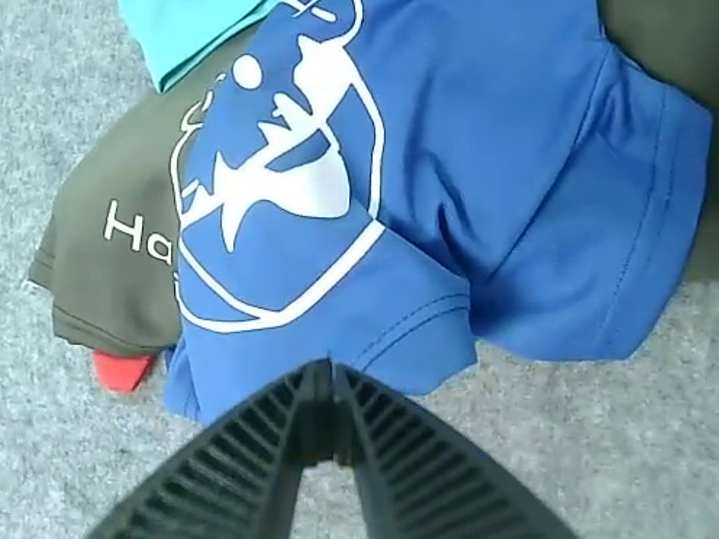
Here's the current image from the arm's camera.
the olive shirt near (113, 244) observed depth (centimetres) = 29.2
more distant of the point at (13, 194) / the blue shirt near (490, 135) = point at (13, 194)
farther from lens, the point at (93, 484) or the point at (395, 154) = point at (93, 484)
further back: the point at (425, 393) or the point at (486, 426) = point at (486, 426)
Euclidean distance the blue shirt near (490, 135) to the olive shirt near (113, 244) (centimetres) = 17.0
